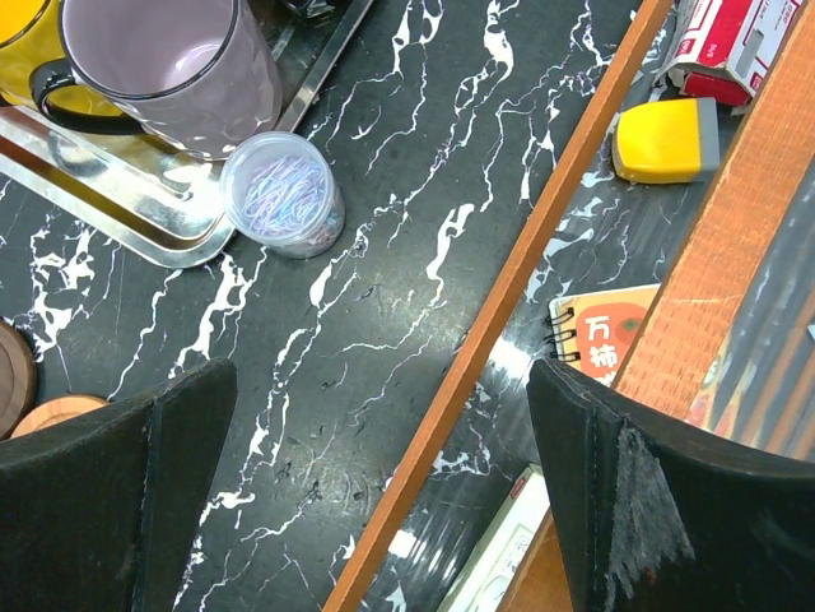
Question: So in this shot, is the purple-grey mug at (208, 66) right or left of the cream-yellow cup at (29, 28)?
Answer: right

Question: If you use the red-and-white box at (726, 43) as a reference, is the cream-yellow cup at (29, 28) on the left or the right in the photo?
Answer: left

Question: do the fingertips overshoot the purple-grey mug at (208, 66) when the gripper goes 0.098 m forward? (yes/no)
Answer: no

